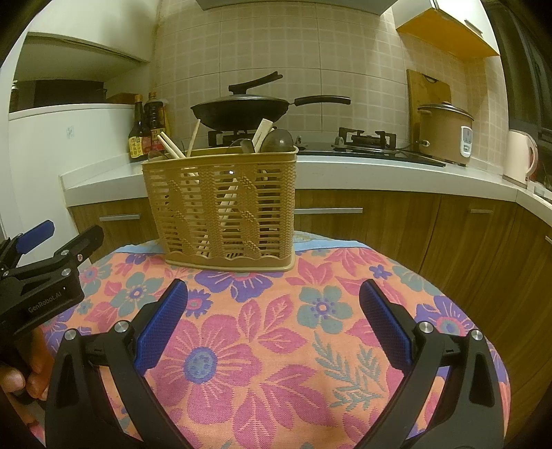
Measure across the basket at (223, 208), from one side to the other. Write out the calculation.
Actual size ≈ 16.3 cm
Opposite edges: (217, 270), (220, 147)
Apparent size = √((220 - 217)² + (270 - 147)²) = 123 px
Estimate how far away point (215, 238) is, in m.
0.24
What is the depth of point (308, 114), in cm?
84.0
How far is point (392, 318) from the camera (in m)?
0.07
